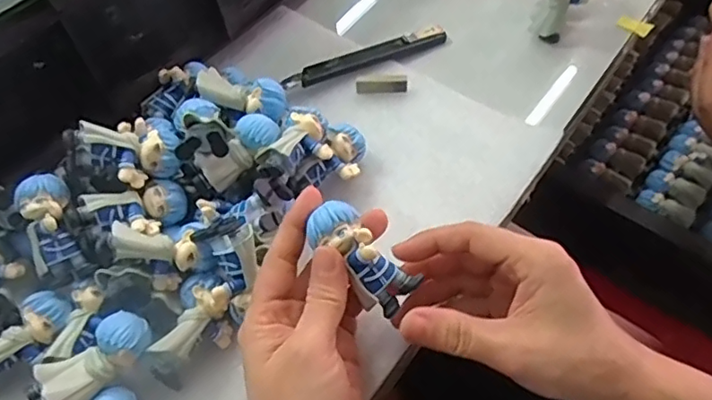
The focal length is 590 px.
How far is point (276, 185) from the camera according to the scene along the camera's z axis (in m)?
0.348

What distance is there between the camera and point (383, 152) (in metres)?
0.401

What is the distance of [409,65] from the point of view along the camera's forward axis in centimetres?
44.5

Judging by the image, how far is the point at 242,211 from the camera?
1.098 feet

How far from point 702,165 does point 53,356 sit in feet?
1.973

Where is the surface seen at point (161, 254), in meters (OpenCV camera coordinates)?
(-0.105, 0.029, 0.318)

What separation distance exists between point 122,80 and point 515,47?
0.297 m

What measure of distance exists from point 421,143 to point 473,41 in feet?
0.396

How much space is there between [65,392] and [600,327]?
25.6cm

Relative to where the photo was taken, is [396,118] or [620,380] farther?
[396,118]

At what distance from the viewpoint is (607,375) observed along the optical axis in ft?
0.874

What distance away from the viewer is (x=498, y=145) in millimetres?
395

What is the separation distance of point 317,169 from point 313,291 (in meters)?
0.110

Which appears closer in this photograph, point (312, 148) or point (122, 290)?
point (122, 290)

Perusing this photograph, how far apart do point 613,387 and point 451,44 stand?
0.291 m

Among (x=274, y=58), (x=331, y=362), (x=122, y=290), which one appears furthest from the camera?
(x=274, y=58)

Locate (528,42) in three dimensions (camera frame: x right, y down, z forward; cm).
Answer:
(13.5, -12.3, 46.1)

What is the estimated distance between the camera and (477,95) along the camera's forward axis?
1.405 ft

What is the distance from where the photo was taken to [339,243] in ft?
0.931

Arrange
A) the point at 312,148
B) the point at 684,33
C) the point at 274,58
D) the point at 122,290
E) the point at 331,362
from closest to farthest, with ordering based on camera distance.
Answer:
the point at 331,362, the point at 122,290, the point at 312,148, the point at 274,58, the point at 684,33

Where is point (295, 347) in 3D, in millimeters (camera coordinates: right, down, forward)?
(-26, 64, 256)

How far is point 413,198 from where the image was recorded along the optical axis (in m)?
0.378

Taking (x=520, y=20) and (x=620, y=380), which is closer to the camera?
(x=620, y=380)
